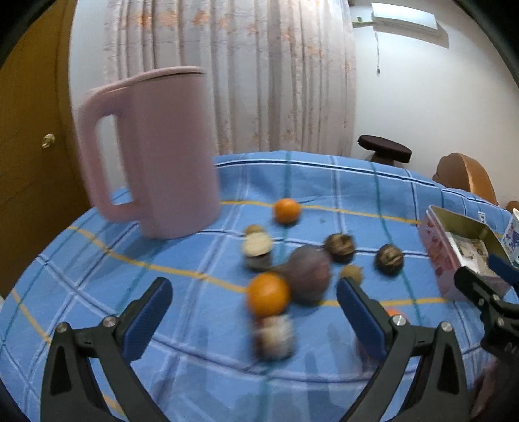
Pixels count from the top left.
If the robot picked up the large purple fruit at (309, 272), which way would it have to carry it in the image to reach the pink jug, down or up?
Up.

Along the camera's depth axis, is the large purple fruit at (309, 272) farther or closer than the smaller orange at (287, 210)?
Closer.

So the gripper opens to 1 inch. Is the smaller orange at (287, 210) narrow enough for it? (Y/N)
N.

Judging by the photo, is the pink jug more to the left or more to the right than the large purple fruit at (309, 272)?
Left.

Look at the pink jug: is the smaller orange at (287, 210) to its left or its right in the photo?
Right.

